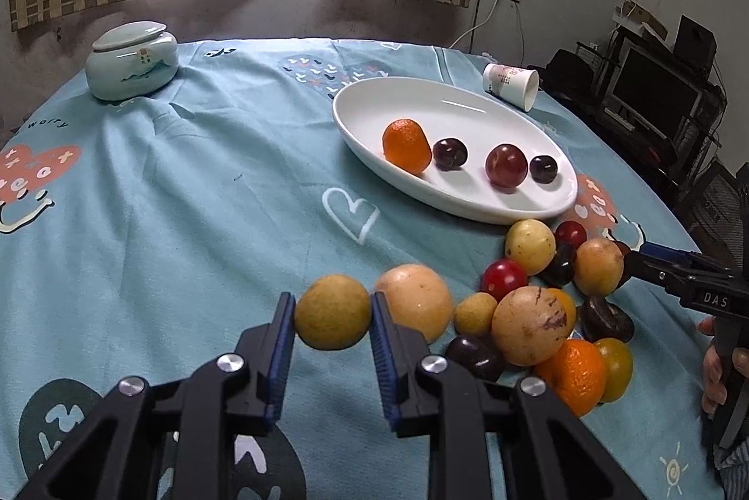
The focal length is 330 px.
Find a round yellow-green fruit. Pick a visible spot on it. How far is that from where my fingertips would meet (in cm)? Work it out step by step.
Where the fingertips would meet: pixel (329, 302), depth ~ 13.1 cm
Round yellow-green fruit: pixel (334, 311), depth ~ 10.6 cm
Forward = object depth - fingertip depth = 10.6 - 13.1 = -2.5 cm
Right of the fingertips ~ 0.2 cm
Down from the fingertips ~ -0.3 cm
Distance = sqrt(forward**2 + right**2 + down**2) = sqrt((-2.5)**2 + 0.2**2 + (-0.3)**2) = 2.5 cm
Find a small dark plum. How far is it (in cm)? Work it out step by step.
Position in the image: (449, 153)
Edge pixels: (448, 137), (451, 170)
Apparent span = sqrt((451 - 448)**2 + (170 - 137)**2) = 33 px
Real span ~ 2.9 cm
Distance = focal length * real span / apparent span = 330 * 2.9 / 33 = 29.0 cm
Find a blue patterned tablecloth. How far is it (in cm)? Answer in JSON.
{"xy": [169, 209], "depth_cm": 21.8}
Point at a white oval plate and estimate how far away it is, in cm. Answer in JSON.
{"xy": [455, 101], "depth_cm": 38.5}
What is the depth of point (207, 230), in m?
0.210
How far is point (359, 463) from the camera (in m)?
0.118
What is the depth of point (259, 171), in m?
0.260
